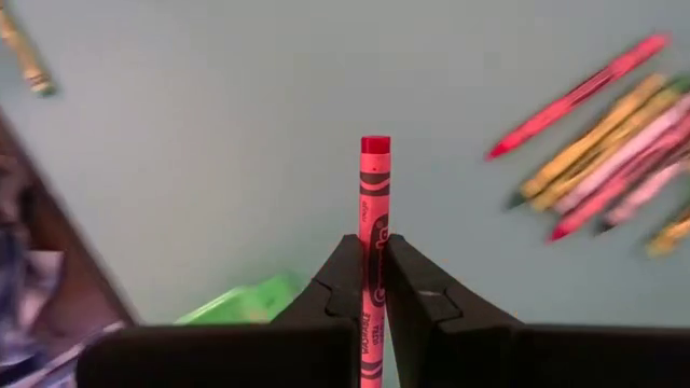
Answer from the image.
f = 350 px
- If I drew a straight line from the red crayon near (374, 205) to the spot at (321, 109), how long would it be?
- 13.8 cm
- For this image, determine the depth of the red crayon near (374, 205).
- 9.5 cm
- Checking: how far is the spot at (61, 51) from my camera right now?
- 27.0 cm
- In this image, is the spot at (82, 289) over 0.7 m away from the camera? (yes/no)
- no
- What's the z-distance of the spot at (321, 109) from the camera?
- 21.9 cm
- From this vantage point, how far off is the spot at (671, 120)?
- 16.3 cm
